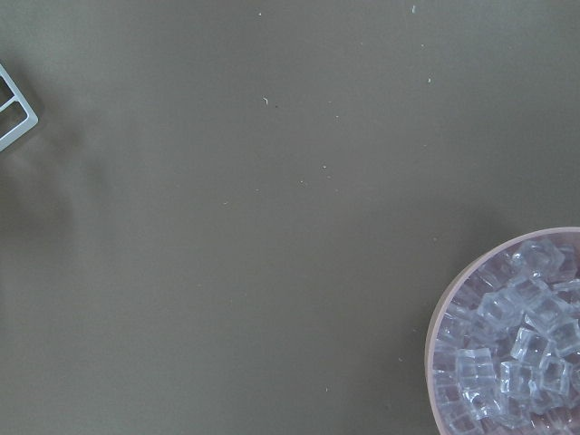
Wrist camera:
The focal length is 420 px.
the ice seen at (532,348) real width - 2.5 centimetres
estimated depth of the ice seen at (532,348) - 31.0 centimetres
